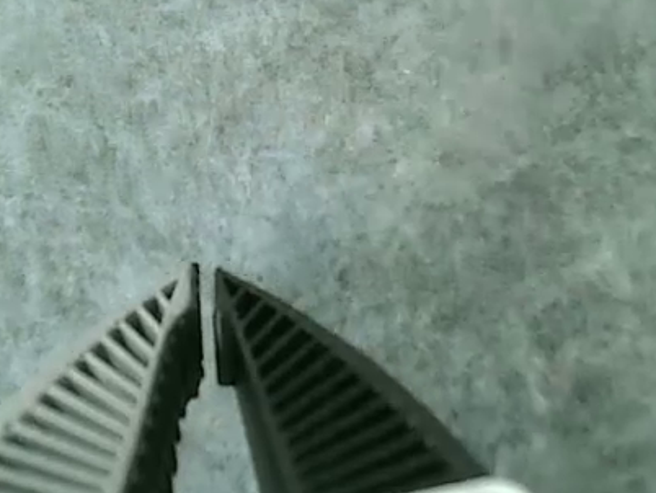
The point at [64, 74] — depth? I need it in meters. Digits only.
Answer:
0.183
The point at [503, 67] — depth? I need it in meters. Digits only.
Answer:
0.177
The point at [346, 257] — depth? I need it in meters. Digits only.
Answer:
0.168
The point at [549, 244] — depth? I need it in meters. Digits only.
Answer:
0.166
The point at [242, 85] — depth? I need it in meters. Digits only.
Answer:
0.180
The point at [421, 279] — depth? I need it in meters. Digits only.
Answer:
0.166
